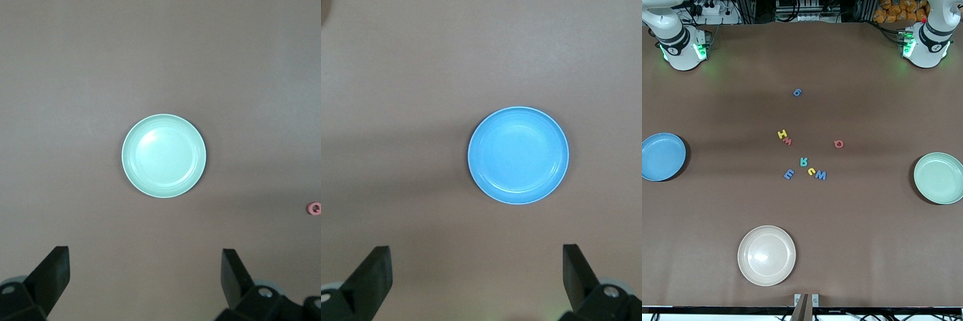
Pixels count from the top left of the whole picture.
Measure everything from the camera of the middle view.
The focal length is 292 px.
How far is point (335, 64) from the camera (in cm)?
55.8
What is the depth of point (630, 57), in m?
0.552
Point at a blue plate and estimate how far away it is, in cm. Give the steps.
Pixel: (518, 156)
Edges: (483, 191), (553, 120)
Span in the image = √((553 − 483)² + (191 − 120)²) = 100 px
True span ≈ 19.8 cm
Depth = focal length × true span / span in the image = 292 × 19.8 / 100 = 57.8 cm
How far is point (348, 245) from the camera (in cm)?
63.4
